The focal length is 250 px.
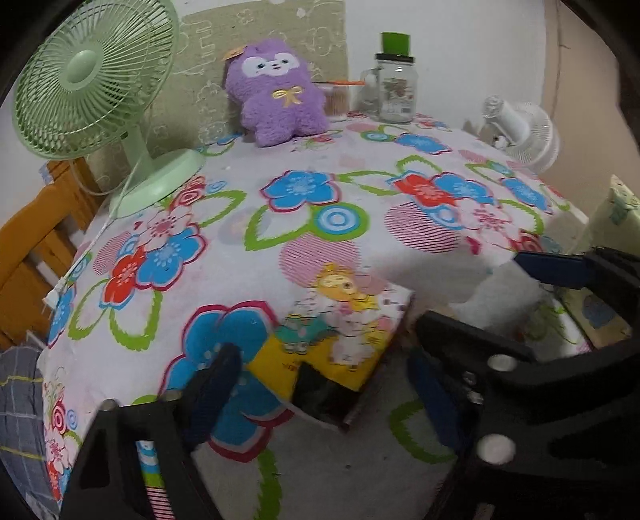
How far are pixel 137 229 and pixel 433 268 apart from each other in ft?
0.979

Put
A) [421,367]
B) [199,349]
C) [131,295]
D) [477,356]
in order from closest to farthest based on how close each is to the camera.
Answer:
[477,356]
[421,367]
[199,349]
[131,295]

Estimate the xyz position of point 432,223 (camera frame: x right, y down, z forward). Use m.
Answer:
(0.091, -0.046, 0.186)

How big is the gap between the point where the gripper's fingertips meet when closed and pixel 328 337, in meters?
0.028

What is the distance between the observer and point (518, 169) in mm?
274

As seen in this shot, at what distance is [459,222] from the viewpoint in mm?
186

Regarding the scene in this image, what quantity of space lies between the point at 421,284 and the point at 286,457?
4.96 inches

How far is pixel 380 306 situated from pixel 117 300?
205 millimetres

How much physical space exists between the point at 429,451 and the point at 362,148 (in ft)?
1.072

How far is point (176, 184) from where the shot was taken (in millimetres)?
269

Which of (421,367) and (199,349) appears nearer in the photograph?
(421,367)

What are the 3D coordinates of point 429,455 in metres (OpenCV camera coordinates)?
(0.050, 0.083, 0.086)

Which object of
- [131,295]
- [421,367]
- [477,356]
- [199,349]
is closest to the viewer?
[477,356]

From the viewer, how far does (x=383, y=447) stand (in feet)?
0.301

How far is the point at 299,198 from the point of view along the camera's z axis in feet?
0.715

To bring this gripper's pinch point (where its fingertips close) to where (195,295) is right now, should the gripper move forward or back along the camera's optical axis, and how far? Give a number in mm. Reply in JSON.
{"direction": "forward", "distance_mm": 24}

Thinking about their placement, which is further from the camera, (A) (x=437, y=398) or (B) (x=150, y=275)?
(B) (x=150, y=275)

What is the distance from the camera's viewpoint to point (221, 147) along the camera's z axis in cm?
35.0

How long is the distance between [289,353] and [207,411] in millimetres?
42

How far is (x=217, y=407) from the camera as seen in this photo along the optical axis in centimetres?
8.1

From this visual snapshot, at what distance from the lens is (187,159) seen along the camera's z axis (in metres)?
0.292

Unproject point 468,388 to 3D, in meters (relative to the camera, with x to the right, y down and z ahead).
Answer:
(0.046, 0.035, 0.063)

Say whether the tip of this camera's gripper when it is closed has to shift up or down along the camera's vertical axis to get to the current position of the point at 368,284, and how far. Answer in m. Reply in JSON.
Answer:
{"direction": "up", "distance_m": 0.032}

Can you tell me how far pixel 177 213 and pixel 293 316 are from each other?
205 mm

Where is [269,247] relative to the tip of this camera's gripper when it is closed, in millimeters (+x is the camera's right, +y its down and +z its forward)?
(-39, -59, 48)

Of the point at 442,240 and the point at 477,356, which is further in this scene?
the point at 442,240

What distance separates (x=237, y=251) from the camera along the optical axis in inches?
7.05
